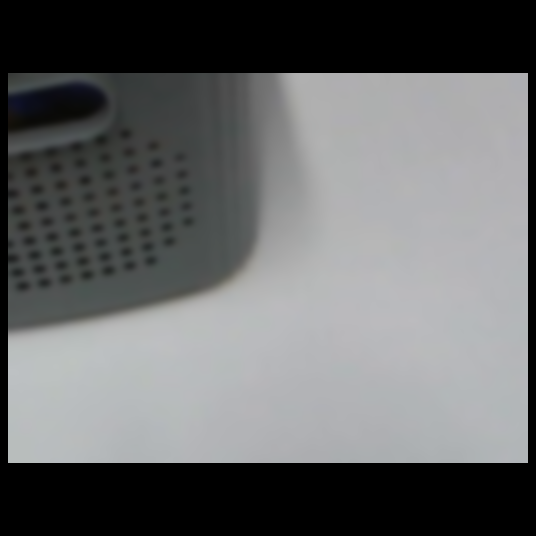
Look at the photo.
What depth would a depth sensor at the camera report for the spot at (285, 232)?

~49.3 centimeters.

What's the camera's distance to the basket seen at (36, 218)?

~39.1 centimeters.

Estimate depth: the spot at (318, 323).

~45.2 centimeters.

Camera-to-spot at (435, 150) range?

~53.0 centimeters.

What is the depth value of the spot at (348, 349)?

~44.1 centimeters.

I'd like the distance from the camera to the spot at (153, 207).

~40.5 centimeters.

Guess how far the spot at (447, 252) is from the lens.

~48.0 centimeters.

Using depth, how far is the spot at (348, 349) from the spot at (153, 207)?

~11.6 centimeters.

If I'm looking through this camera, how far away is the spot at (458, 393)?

~42.4 centimeters.

